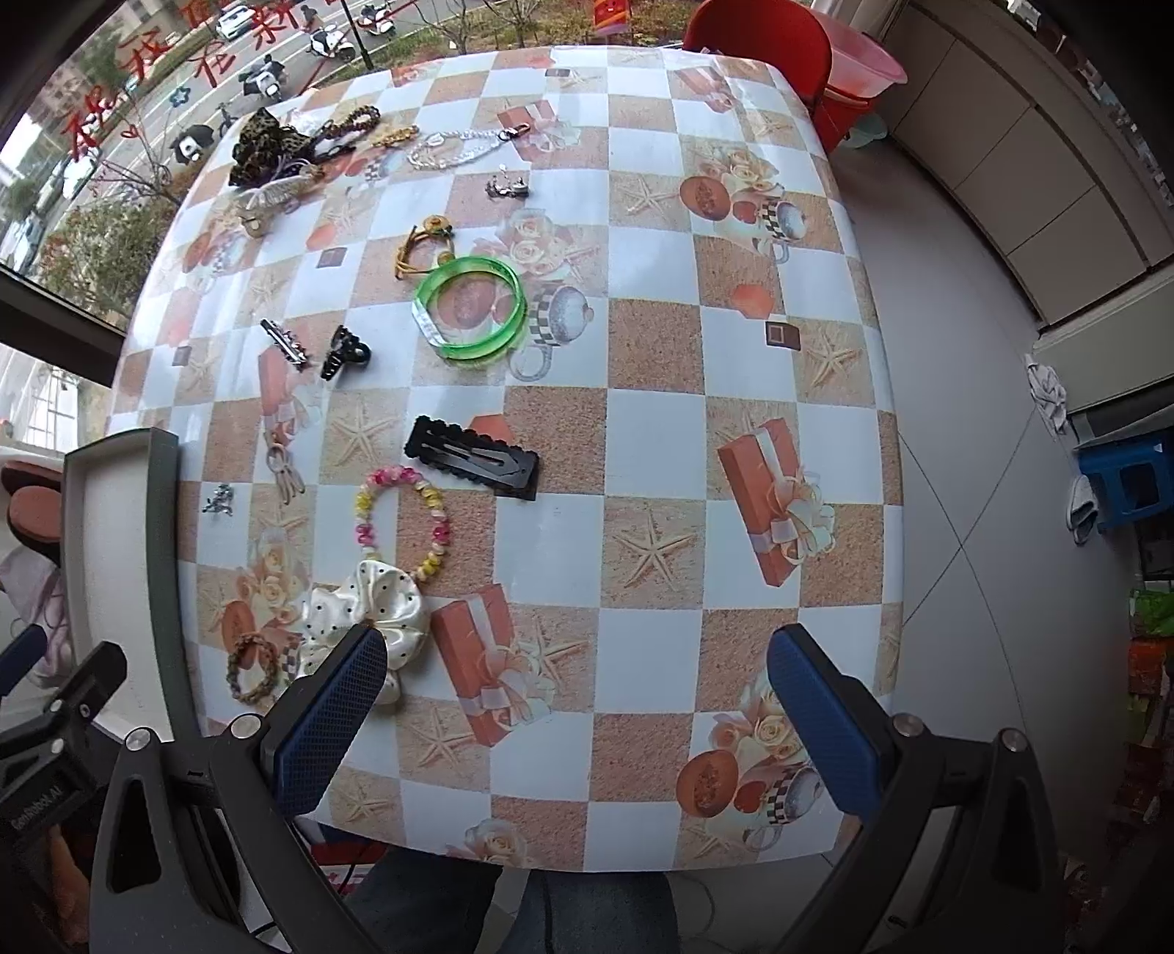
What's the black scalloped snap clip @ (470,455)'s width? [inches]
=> 1.1 inches
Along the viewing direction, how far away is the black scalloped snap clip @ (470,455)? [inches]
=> Roughly 10.6 inches from the viewpoint.
